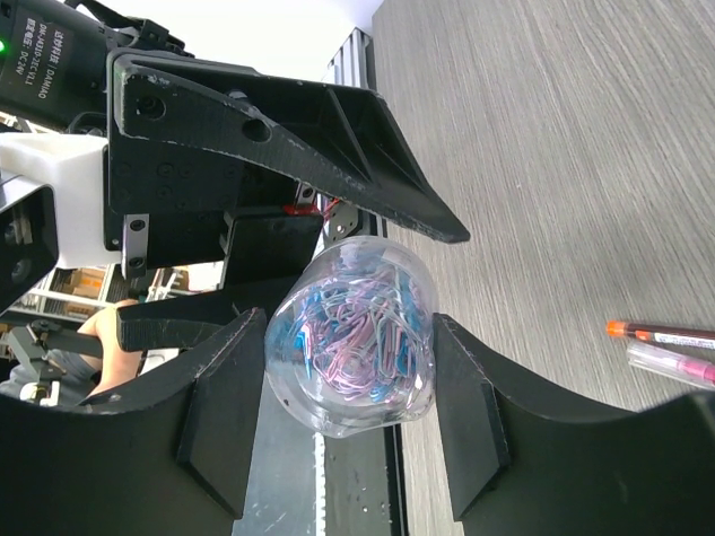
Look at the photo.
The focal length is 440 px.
point (491, 440) z-depth: 7.8 centimeters
depth reading for point (541, 89): 37.9 centimeters
point (496, 96) or point (68, 52) farther away: point (496, 96)
lens-to-point (18, 336) distance: 89.5 centimeters
point (439, 269) observed depth: 42.9 centimeters
